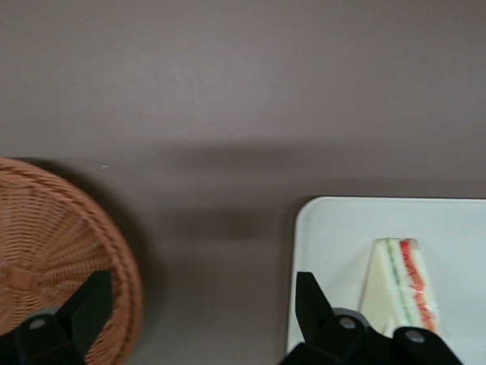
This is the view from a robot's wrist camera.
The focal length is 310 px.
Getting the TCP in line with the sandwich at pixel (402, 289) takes 198 millimetres right and 97 millimetres down.
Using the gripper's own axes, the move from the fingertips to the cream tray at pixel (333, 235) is 137 millimetres right, 53 millimetres down and 202 millimetres forward.
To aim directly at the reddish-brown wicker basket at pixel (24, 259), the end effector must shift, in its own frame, down.
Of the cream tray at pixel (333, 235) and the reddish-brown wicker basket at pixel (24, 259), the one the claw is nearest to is the cream tray.
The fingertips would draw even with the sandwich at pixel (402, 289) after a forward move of 155 millimetres.
